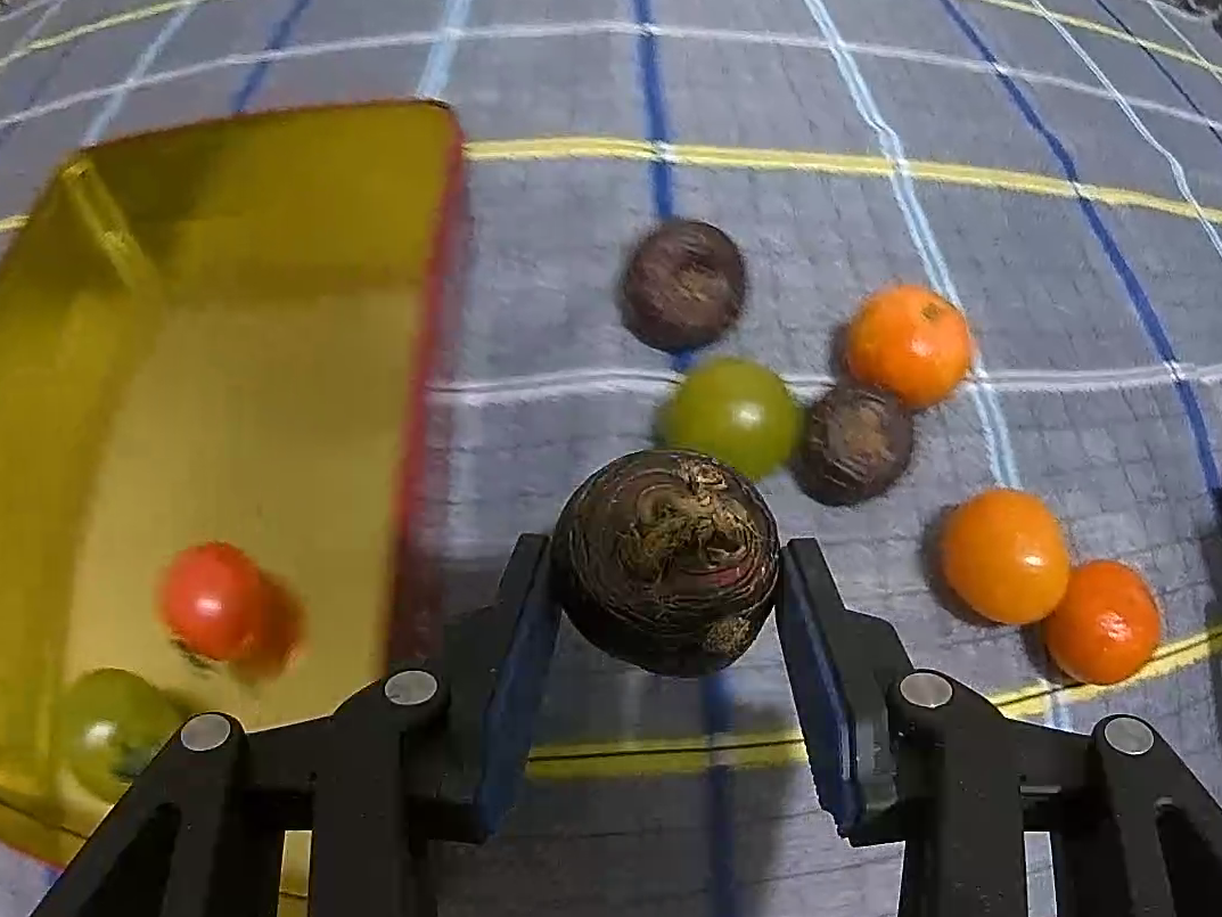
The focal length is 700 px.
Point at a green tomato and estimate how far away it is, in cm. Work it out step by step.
Position in the image: (728, 410)
Endpoints: (676, 390), (797, 437)
Size in pixels = sqrt((797 - 676)^2 + (437 - 390)^2) = 130 px
Physical size ≈ 3.4 cm
Distance = focal length * physical size / size in pixels = 700 * 3.4 / 130 = 18.3 cm
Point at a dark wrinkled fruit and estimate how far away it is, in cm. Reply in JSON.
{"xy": [664, 545], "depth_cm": 10.5}
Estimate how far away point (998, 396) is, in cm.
22.5
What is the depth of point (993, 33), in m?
0.385
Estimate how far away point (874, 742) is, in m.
0.068
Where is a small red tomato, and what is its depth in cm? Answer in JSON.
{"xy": [215, 596], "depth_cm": 14.1}
